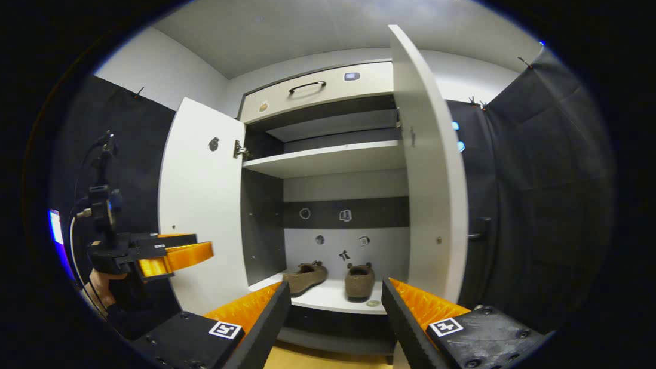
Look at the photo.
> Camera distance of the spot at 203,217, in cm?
I'd estimate 39.5 cm.
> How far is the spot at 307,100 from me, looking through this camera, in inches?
About 19.9 in.
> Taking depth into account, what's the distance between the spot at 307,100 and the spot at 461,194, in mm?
It comes to 504 mm.
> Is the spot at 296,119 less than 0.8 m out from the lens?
Yes.
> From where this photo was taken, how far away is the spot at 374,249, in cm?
I'd estimate 63.5 cm.
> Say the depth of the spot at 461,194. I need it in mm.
That's 128 mm.
